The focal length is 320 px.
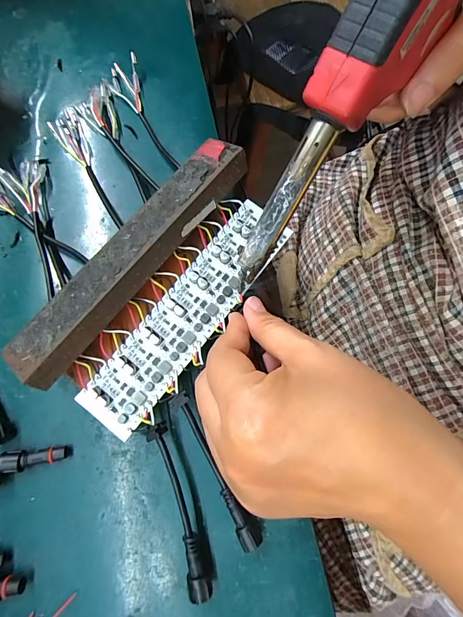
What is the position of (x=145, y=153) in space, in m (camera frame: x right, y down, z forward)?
(-0.072, -0.130, 0.268)

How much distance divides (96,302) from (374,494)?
0.164m

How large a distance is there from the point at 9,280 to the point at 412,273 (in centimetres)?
28.4

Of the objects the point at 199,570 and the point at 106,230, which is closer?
the point at 199,570

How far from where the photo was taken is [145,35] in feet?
0.982

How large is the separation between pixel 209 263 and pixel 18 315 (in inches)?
5.62

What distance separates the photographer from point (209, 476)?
0.204 m

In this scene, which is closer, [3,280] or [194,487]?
[194,487]

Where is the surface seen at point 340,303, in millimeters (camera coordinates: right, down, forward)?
(82, -4, 245)

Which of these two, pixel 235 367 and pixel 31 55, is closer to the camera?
pixel 235 367

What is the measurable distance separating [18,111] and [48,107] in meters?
0.026

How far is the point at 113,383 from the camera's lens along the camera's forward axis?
0.663 ft

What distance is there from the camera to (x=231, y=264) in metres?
0.222

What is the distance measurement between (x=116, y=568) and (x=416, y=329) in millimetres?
234

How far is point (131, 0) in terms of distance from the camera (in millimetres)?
314

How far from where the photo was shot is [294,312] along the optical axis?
0.951 ft

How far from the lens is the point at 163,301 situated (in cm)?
21.5

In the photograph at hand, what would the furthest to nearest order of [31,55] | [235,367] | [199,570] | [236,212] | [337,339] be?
[31,55] > [337,339] > [236,212] > [199,570] > [235,367]

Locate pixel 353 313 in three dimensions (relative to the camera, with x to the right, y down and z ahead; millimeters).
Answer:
(90, 4, 240)

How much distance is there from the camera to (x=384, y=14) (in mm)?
125

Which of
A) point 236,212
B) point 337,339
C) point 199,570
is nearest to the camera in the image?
point 199,570

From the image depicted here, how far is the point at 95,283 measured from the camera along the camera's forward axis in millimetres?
191

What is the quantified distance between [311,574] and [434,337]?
157 mm
